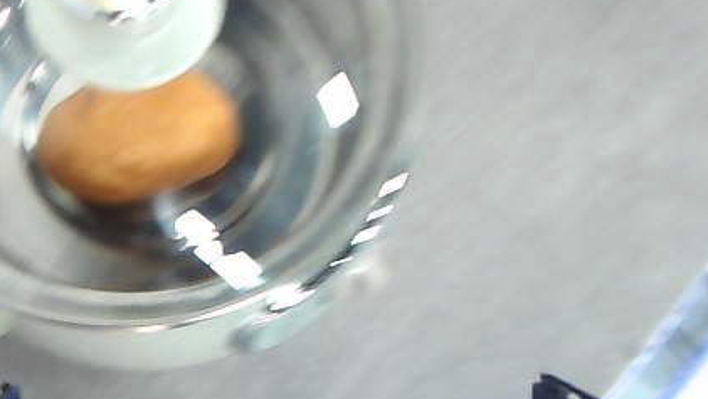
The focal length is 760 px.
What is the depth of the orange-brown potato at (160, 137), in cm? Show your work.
Real size ~ 10.3 cm
Edge pixels: (35, 159), (239, 124)
Size in the image = sqrt((239 - 35)**2 + (159 - 124)**2) = 207 px
Distance from the camera = focal length * real size / size in the image = 760 * 10.3 / 207 = 37.8 cm
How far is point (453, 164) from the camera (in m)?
0.465
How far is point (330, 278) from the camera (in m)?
0.319
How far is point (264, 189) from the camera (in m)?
0.424
